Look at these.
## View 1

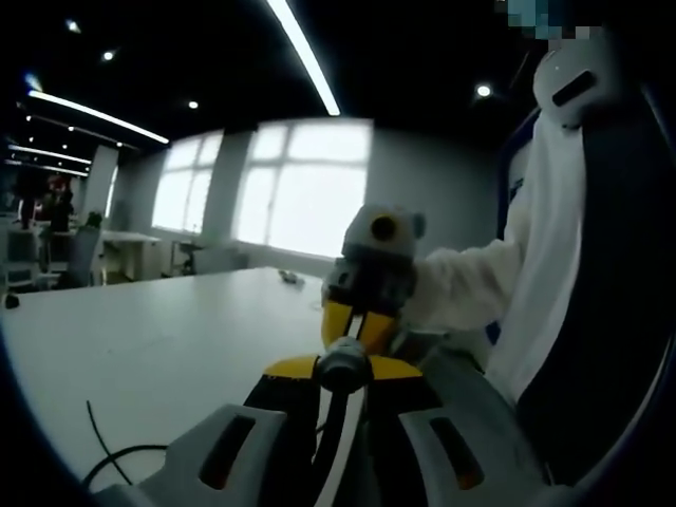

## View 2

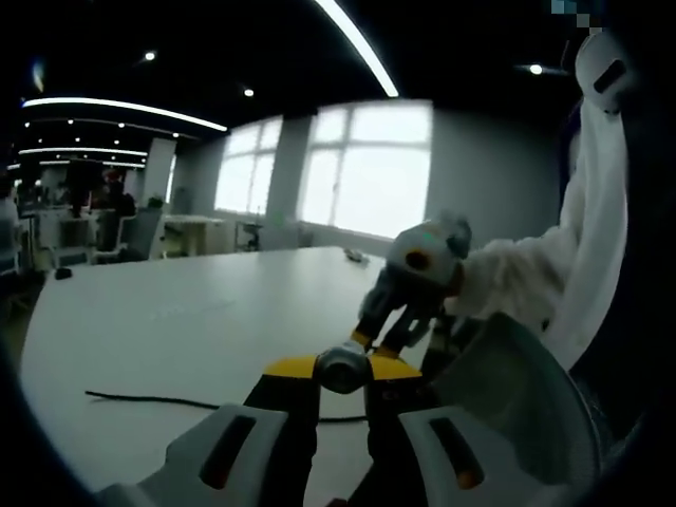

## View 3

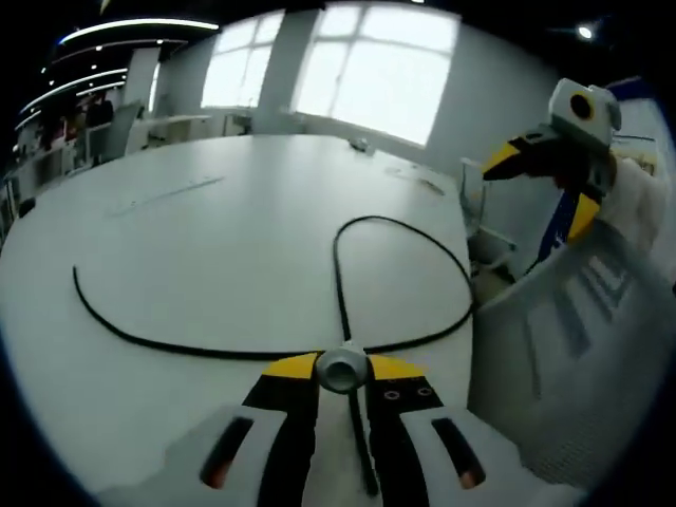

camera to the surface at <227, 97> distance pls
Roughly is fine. 245 cm
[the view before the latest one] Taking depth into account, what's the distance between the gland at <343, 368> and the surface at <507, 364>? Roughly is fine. 25 cm
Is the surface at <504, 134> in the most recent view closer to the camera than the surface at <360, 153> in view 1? Yes
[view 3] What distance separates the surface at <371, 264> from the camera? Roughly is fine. 31 cm
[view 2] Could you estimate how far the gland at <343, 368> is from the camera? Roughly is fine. 9 cm
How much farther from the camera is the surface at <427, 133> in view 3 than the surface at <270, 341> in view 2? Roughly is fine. 139 cm
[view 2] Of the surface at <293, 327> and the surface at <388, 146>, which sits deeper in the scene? The surface at <388, 146>
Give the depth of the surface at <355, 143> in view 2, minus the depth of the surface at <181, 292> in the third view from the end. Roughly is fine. 165 cm
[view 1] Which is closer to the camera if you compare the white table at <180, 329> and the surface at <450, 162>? The white table at <180, 329>
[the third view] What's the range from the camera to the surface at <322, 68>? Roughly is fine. 189 cm
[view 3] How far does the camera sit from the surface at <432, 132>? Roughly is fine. 183 cm
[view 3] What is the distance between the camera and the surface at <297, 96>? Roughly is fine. 214 cm
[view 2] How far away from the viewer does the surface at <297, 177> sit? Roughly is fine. 286 cm
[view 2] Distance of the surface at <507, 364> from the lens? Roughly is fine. 19 cm
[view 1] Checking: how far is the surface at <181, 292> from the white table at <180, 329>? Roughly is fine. 42 cm
